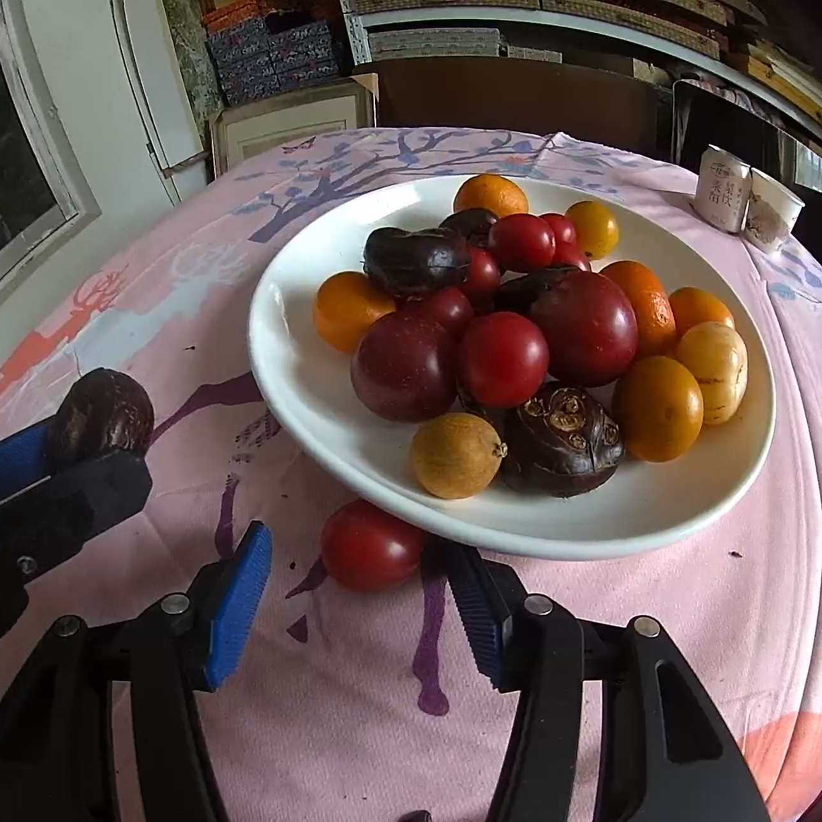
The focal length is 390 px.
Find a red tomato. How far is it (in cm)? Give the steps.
Location: (372, 545)
Edge pixels: (323, 527), (414, 574)
Size in the image = sqrt((414 - 323)^2 + (574 - 527)^2) = 102 px
Real size: about 3.1 cm
Distance = focal length * real size / size in the image = 390 * 3.1 / 102 = 11.9 cm
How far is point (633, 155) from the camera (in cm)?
36.0
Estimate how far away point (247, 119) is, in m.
1.001
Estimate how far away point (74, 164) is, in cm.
75.2
